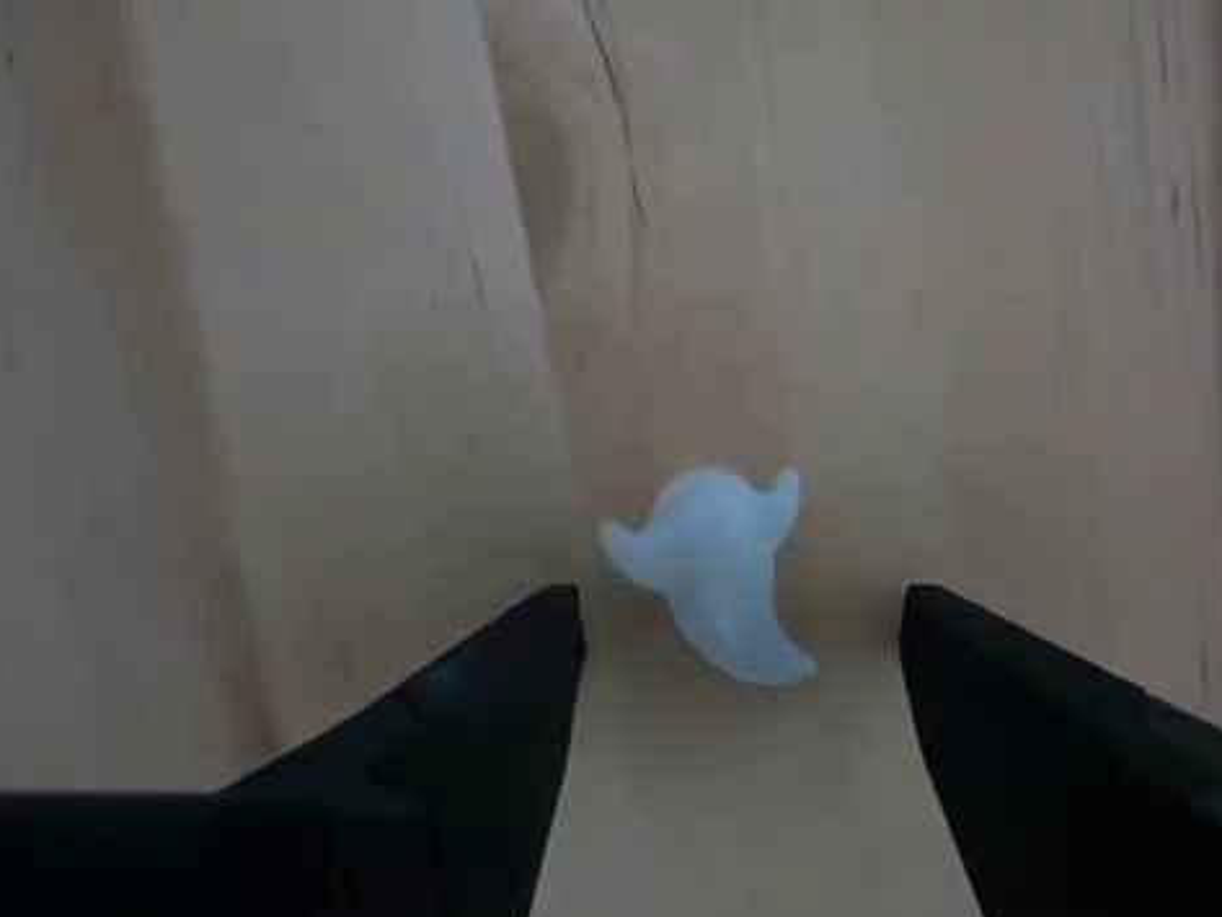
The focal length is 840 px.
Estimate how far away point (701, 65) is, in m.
0.094
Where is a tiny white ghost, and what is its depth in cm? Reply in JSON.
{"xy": [714, 569], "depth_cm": 10.1}
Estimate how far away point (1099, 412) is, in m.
0.102
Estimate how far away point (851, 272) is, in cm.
9.8
